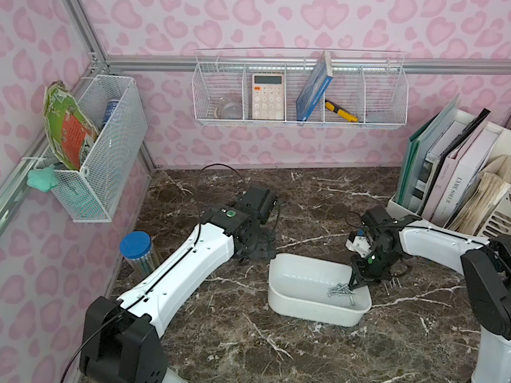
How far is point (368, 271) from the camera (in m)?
0.85
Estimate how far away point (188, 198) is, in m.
1.16
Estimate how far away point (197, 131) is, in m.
1.17
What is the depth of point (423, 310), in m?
0.90
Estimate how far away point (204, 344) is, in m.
0.86
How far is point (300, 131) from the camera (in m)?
1.18
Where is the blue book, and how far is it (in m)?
(318, 82), 0.890 m
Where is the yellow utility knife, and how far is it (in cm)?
(328, 104), 100.4 cm
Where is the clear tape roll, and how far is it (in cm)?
(226, 108), 95.4 cm
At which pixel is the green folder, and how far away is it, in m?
(415, 143), 0.848 m
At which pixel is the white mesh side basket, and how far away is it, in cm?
(90, 193), 74.7 cm
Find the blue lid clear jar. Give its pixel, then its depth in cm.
(135, 246), 79.7 cm
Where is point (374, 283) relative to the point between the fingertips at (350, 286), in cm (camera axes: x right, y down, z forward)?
5.0, -2.5, -6.5
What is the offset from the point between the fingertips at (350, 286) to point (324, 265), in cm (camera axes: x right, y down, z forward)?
-6.7, -5.7, -0.8
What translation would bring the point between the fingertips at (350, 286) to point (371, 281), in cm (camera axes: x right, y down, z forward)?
4.0, -3.3, -7.5
